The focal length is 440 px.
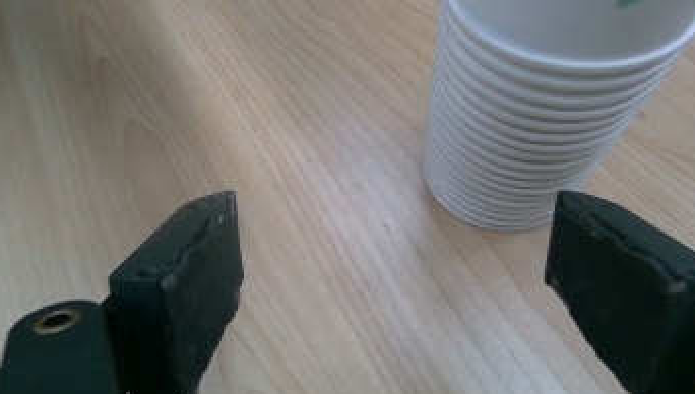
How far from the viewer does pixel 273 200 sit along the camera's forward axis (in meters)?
0.209

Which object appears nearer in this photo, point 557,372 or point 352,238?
point 557,372

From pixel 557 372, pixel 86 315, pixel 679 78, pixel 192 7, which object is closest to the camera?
pixel 86 315

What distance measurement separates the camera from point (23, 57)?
0.275 m

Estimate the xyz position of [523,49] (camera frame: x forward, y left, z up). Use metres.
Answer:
(0.113, -0.046, 0.038)

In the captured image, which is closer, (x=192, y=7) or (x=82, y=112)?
(x=82, y=112)

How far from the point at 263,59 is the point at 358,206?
11.4 cm

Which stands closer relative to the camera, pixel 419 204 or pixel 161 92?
pixel 419 204

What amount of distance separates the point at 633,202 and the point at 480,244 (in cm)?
7.3

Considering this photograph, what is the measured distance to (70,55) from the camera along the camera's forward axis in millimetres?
272

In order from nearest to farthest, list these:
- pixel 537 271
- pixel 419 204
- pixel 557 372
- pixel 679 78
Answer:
pixel 557 372 → pixel 537 271 → pixel 419 204 → pixel 679 78

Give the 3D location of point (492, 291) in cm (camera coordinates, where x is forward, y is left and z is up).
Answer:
(17.8, -5.9, -3.8)

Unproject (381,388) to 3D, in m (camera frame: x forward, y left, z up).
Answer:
(0.163, -0.013, -0.071)

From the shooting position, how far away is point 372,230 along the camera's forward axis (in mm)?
196

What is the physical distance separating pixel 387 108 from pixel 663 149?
0.442 feet

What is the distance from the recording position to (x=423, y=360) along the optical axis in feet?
0.548

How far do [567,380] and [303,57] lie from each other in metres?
0.206

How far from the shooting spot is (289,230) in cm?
20.0

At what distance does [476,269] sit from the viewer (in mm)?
183

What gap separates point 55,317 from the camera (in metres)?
0.065

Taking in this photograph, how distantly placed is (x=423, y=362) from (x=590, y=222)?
10.4 cm

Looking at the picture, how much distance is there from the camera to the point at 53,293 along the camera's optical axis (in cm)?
19.4
